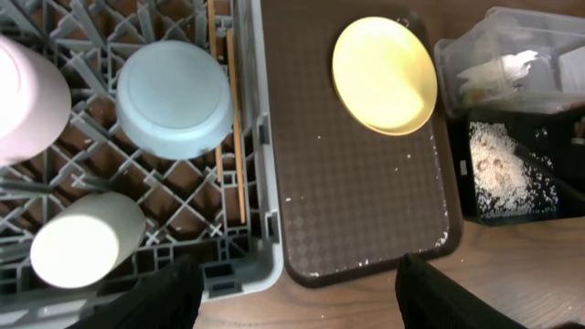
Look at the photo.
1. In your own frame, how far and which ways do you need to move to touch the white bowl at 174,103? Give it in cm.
10.9 left / 0.4 up / 19.4 forward
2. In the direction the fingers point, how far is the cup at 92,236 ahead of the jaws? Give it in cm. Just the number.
10.7
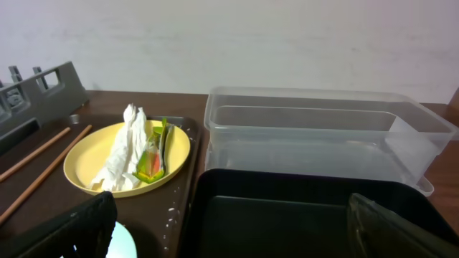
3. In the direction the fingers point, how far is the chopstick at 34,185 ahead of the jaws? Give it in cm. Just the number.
17.8
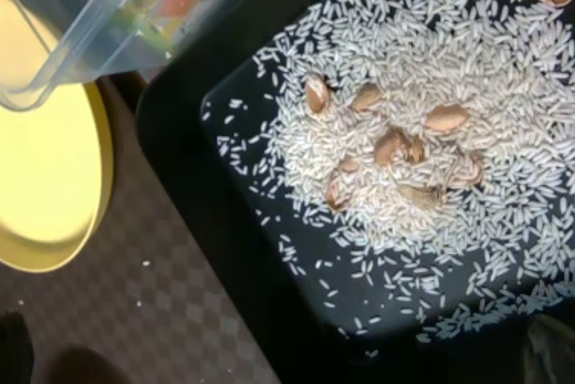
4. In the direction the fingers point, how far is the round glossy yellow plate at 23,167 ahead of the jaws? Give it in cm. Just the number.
25.0
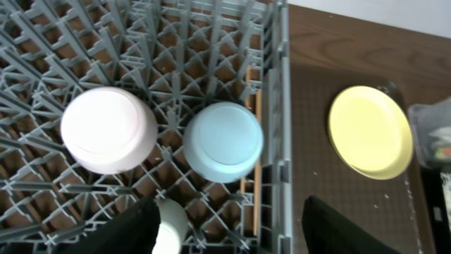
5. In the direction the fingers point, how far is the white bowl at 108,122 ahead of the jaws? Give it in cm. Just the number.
18.3
